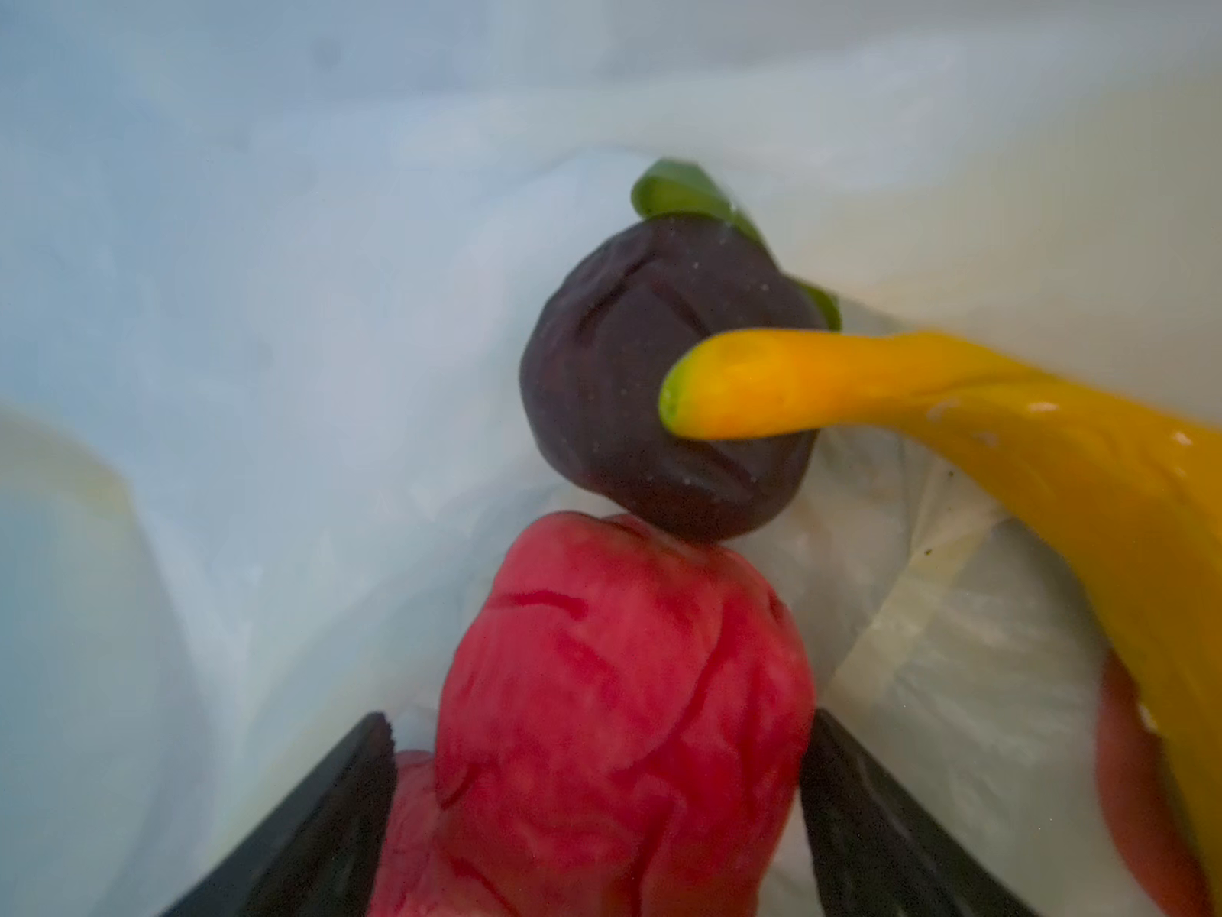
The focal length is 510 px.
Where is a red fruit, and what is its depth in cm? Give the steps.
Position in the image: (630, 701)
Opposite edges: (443, 694), (788, 813)
Span in pixels = sqrt((788 - 443)^2 + (813 - 694)^2) = 365 px
Real span ≈ 5.7 cm
Depth = focal length * real span / span in pixels = 510 * 5.7 / 365 = 8.0 cm
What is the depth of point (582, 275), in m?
0.095
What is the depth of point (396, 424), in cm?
17.7
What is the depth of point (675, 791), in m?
0.071
